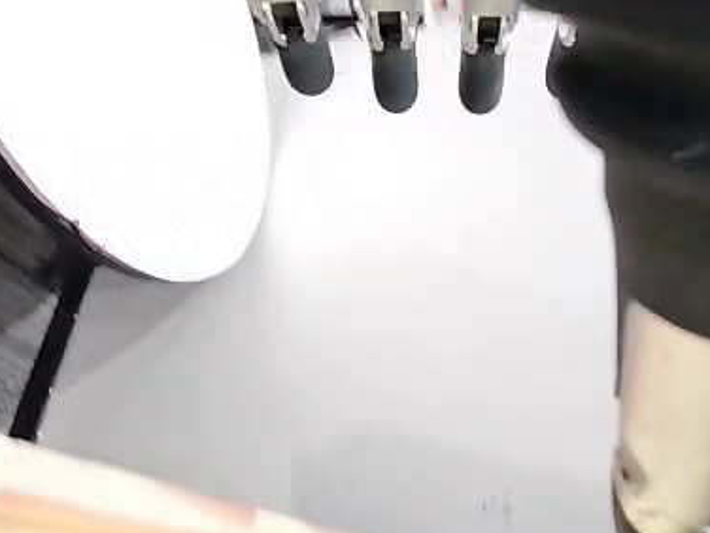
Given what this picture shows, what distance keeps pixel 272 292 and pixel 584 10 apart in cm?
89.2

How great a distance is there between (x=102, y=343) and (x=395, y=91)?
861 millimetres

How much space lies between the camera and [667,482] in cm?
15.1

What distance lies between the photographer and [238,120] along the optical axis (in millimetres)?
873

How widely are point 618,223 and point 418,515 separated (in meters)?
0.646

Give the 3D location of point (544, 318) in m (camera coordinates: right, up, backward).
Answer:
(0.259, -0.072, -0.752)

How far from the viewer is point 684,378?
0.123 meters

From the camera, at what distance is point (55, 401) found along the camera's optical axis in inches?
35.88

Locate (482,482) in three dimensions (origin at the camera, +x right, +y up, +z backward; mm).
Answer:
(147, -248, -651)

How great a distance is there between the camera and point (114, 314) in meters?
0.982

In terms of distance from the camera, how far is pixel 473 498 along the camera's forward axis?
644mm

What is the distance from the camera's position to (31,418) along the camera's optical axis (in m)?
0.900

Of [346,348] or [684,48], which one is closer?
[684,48]

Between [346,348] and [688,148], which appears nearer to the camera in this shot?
[688,148]

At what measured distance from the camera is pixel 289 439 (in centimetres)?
77.2

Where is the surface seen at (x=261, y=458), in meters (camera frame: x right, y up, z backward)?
(-0.113, -0.242, -0.770)

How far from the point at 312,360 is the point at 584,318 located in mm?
384

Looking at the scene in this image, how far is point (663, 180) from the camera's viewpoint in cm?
6.1

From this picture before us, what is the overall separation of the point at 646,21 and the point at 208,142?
0.781 meters
